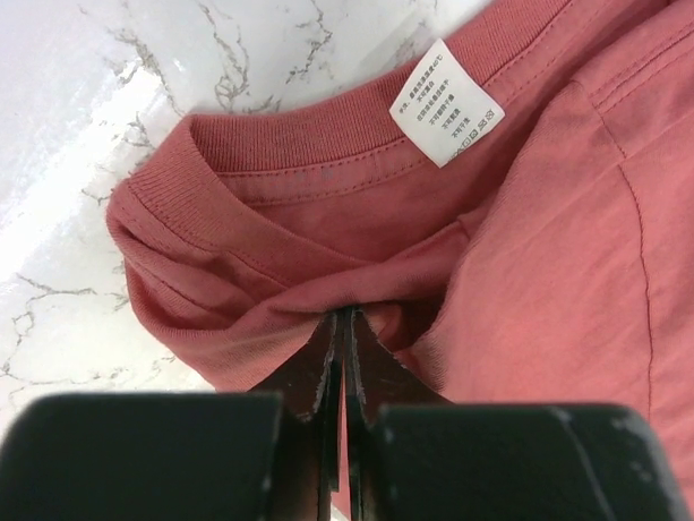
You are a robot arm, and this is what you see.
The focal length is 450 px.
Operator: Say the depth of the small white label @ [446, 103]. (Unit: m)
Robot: 0.13
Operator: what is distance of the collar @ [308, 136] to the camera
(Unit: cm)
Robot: 13
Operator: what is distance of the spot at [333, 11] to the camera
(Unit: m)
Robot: 0.12
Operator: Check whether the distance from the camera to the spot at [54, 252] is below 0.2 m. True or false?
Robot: True.
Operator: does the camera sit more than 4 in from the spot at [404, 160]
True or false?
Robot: True.
